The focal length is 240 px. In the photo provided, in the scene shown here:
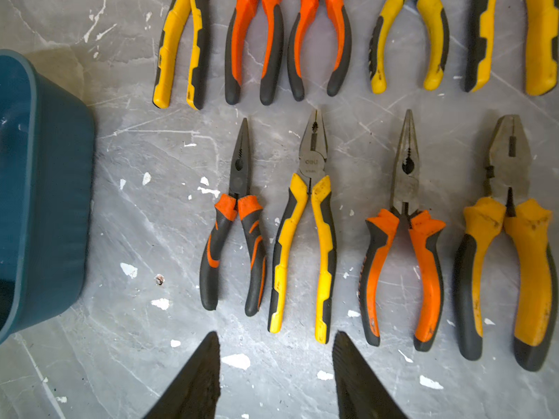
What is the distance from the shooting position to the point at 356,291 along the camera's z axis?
0.651 ft

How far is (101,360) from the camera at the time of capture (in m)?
0.235

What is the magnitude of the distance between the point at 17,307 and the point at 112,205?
106 mm

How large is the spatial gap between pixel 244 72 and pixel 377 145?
0.466 ft

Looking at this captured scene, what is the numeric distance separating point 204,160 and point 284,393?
0.210m

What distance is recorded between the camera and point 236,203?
21.2cm

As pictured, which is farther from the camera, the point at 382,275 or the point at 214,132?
the point at 214,132

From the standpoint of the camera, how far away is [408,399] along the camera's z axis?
18.6cm

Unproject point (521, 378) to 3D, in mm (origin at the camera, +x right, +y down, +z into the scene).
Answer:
(174, 114, 175)

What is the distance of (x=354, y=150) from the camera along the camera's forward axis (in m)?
0.208

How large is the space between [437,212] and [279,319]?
0.492 ft

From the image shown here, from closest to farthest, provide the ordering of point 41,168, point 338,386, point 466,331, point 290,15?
point 338,386 → point 466,331 → point 41,168 → point 290,15

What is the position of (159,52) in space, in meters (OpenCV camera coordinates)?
(-0.120, -0.146, 0.232)

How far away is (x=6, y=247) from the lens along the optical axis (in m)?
0.262

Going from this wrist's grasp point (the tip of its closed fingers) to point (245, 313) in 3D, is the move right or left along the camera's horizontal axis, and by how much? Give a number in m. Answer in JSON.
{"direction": "left", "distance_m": 0.026}

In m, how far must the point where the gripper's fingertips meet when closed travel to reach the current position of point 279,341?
0.125

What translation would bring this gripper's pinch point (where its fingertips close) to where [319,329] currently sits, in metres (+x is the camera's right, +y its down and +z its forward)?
(0.034, 0.037, 0.091)

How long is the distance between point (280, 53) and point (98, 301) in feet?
0.962

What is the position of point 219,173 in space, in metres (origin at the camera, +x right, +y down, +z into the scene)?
(-0.058, -0.033, 0.228)

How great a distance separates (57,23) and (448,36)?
1.387 feet

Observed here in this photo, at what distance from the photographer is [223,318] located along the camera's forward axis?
0.216m

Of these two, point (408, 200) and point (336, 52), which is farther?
point (336, 52)

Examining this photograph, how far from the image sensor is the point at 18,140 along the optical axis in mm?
268

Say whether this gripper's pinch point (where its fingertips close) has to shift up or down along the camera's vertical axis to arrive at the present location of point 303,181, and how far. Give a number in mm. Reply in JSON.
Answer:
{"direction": "up", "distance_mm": 73}

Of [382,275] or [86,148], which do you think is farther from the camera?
[86,148]

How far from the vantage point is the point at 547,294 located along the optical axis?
6.29 inches

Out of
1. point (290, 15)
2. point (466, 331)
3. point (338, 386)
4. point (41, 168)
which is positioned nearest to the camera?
point (338, 386)
